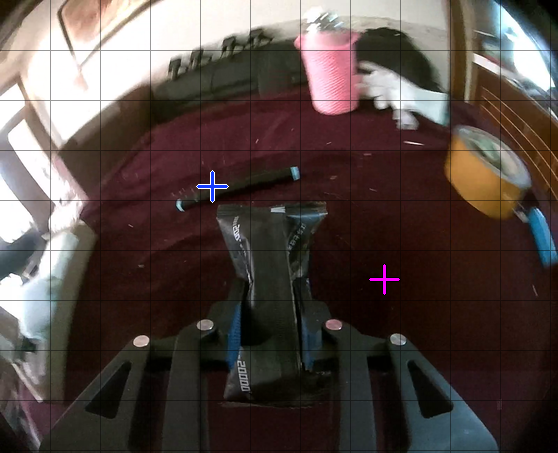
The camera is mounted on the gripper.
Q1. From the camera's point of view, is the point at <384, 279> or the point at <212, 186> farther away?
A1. The point at <212, 186>.

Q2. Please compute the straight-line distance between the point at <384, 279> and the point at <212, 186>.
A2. About 21.8 centimeters.

